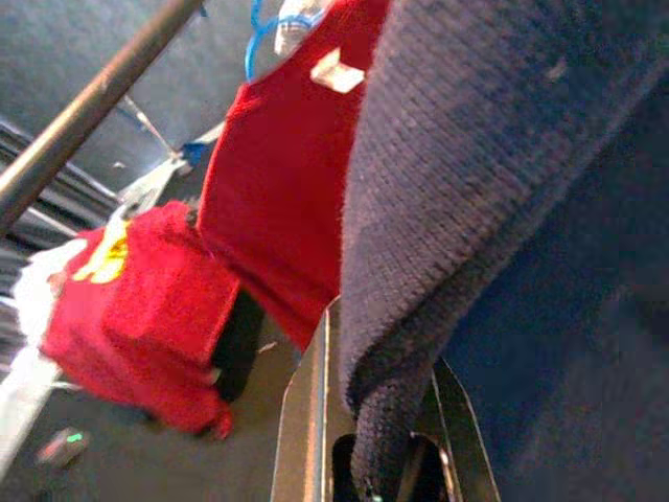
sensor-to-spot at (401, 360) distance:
5.9cm
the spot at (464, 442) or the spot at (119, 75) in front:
The spot at (464, 442)
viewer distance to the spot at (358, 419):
6.3cm
